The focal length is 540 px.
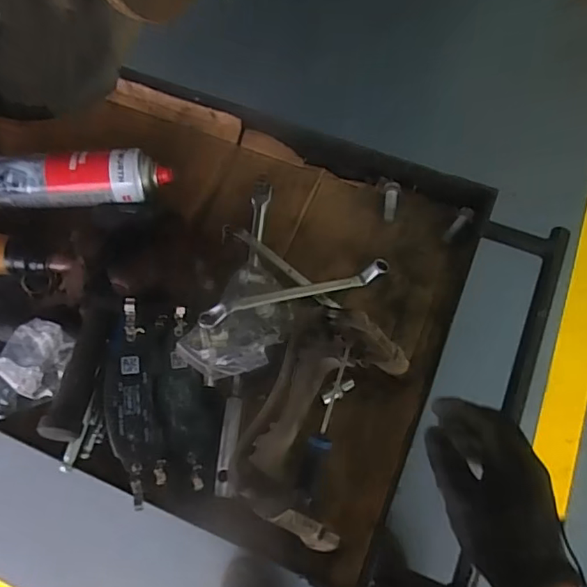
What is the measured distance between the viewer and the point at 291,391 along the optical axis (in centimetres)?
54.1

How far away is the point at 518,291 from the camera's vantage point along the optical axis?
606 millimetres

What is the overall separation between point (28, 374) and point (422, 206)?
0.474 meters

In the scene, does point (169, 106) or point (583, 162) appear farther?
point (583, 162)

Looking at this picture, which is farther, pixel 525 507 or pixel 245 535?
pixel 245 535

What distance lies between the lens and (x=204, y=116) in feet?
2.295

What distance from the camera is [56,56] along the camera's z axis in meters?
0.377

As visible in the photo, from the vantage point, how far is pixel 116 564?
130.9 cm

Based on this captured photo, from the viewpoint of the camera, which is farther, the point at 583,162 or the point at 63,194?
the point at 583,162

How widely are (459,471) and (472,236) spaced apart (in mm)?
311

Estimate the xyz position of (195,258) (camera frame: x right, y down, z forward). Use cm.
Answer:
(-10.9, -3.9, 59.6)

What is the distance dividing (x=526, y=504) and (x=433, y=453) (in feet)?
0.231

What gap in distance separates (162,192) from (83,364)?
23.5 centimetres

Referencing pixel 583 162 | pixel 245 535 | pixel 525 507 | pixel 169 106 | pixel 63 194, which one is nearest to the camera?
pixel 525 507

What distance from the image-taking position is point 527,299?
1.984 feet

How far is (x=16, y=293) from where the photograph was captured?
2.009 feet

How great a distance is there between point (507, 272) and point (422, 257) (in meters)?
0.094

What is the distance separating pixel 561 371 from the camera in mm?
1392

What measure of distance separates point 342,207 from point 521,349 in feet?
0.852

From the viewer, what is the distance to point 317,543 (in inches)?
18.42

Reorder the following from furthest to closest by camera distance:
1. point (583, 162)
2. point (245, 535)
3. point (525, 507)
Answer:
point (583, 162), point (245, 535), point (525, 507)

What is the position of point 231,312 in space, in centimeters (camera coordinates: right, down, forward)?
(-6.3, 1.9, 53.9)

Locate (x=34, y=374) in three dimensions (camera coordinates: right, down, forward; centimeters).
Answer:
(-25.1, 7.8, 51.9)
